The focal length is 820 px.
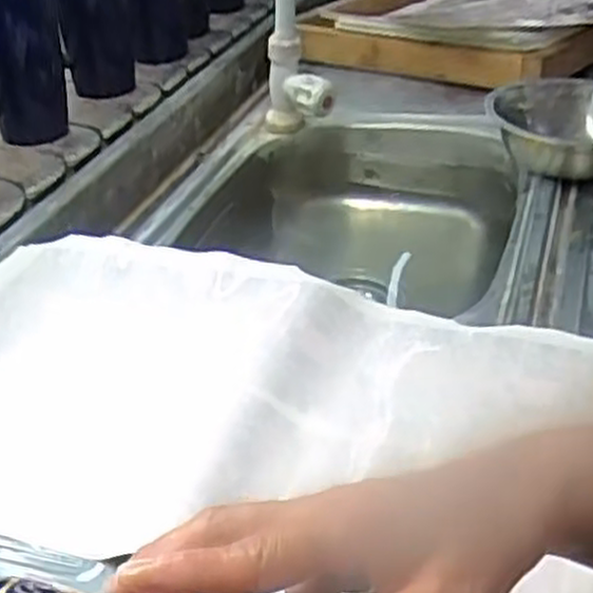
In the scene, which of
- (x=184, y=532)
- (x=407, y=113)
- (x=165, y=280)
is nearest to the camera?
(x=184, y=532)

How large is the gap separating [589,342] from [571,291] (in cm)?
7.7

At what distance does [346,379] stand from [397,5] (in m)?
0.958

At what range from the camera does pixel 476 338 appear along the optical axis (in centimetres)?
58.6

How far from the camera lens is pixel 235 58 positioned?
1.132 metres

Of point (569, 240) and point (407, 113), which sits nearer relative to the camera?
point (569, 240)

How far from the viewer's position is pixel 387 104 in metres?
1.014

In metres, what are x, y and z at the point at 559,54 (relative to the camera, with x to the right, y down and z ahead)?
(0.295, -0.265, 1.032)

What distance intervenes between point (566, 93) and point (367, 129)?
0.714 ft

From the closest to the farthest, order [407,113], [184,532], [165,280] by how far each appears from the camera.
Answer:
[184,532] → [165,280] → [407,113]

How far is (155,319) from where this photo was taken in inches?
24.69

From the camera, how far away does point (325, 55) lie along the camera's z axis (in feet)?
3.994

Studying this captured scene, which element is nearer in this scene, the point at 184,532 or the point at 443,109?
the point at 184,532

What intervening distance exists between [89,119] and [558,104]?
1.666 ft

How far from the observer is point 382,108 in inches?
39.82

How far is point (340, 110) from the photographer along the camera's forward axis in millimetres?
1018

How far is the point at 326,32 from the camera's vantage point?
3.871 ft

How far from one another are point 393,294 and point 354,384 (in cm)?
28.0

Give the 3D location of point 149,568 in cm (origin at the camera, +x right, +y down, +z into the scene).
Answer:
(-4.6, 8.4, 24.3)

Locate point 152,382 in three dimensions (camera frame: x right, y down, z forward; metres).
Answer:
(-0.102, 0.061, 0.572)

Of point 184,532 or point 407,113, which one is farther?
point 407,113

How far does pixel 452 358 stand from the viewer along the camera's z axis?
0.567 meters

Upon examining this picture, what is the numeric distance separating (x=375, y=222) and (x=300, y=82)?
17.9 centimetres
